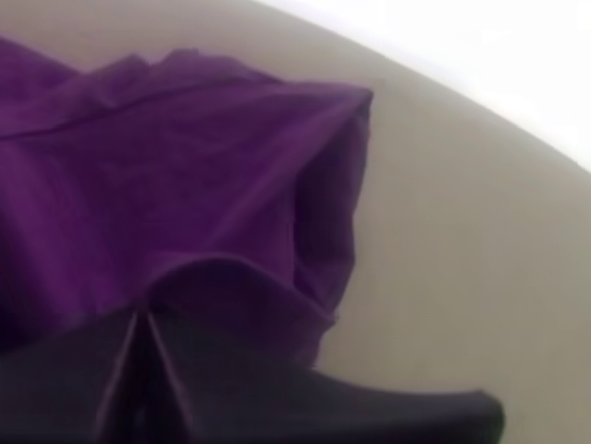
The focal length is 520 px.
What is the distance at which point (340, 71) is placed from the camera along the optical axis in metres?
0.321

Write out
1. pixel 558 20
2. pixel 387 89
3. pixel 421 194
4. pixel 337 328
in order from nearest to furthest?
pixel 337 328
pixel 421 194
pixel 387 89
pixel 558 20

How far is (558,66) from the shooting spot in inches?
17.84

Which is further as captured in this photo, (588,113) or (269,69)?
(588,113)

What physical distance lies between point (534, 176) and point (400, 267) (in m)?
0.163

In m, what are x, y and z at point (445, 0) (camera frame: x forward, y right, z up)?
(0.432, 0.149, 0.194)

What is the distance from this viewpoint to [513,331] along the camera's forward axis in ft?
0.835

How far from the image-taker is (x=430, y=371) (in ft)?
0.729

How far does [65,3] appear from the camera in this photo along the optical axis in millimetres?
271

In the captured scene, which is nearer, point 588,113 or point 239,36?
point 239,36

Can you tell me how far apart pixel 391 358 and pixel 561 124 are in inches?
16.00

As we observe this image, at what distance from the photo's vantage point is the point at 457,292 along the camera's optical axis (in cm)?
25.4

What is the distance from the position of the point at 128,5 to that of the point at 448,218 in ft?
0.751

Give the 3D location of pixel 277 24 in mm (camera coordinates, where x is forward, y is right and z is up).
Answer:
(329, -8, 130)

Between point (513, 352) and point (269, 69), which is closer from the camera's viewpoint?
point (513, 352)

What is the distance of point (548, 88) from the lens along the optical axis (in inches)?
18.64

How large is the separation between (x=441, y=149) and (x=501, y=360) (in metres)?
0.134

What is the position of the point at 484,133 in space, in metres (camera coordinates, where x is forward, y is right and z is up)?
(0.346, 0.137, 0.058)

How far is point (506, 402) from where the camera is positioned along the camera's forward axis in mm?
229

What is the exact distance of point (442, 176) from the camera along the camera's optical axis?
0.981 feet

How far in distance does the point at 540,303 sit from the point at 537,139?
0.155 meters

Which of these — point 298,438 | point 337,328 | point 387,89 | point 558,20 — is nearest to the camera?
point 298,438
